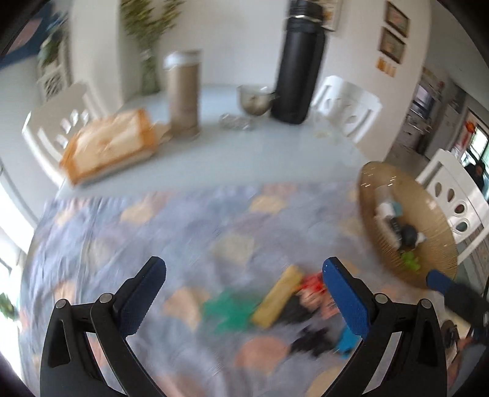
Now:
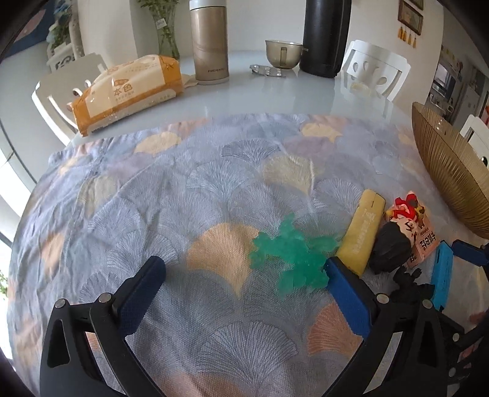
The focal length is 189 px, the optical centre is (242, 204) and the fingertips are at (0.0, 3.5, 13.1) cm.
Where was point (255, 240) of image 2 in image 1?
[204, 302]
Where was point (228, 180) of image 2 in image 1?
[190, 255]
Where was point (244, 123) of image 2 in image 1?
[205, 198]
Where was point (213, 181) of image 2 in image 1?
[180, 255]
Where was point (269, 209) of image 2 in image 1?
[216, 279]
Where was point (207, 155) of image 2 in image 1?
[175, 232]
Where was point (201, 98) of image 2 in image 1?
[174, 159]
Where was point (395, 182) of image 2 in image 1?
[325, 249]
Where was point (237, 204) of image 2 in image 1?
[195, 274]
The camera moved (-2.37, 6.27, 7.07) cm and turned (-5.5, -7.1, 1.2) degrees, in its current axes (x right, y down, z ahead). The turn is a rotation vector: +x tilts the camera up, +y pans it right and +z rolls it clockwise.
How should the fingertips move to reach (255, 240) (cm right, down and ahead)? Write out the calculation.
In image 1: (204, 302)
Lens distortion: too large to triangulate
Depth ≈ 11.7 cm
Right of the camera = (x - centre x) * depth / focal length = (255 - 242) * 11.7 / 189 = 0.8 cm
Down from the camera = (y - centre y) * depth / focal length = (240 - 204) * 11.7 / 189 = 2.2 cm
From the fingertips = (right, down, depth) - fingertips = (0.8, 2.2, 11.7) - (0.0, 3.5, 13.1) = (0.8, -1.3, -1.4) cm
If I closed now, would that point be between the fingertips? maybe
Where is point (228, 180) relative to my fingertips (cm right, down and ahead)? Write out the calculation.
In image 1: (190, 255)
Lens distortion: too large to triangulate
Depth ≈ 15.5 cm
Right of the camera = (x - centre x) * depth / focal length = (228 - 242) * 15.5 / 189 = -1.1 cm
Down from the camera = (y - centre y) * depth / focal length = (180 - 204) * 15.5 / 189 = -2.0 cm
From the fingertips = (right, down, depth) - fingertips = (-1.1, -2.0, 15.5) - (0.0, 3.5, 13.1) = (-1.1, -5.5, 2.4) cm
If I closed now, would that point be between the fingertips? no
